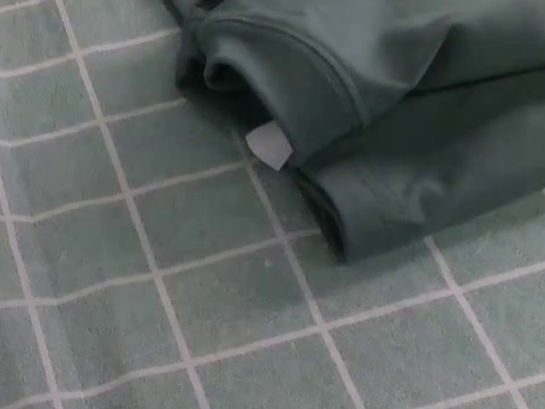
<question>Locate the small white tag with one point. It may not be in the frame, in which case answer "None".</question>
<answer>(266, 143)</answer>
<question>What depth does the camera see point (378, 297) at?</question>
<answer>approximately 38.0 centimeters</answer>
